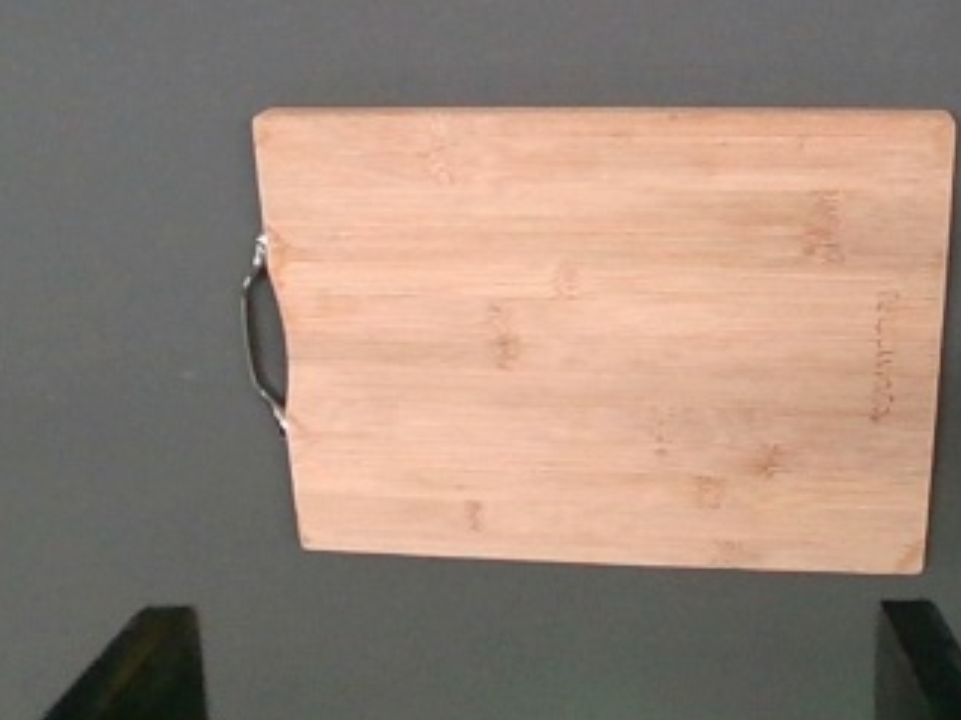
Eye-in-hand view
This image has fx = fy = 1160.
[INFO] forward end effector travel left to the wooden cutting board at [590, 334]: 40.3 cm
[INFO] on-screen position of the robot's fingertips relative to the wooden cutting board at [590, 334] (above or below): below
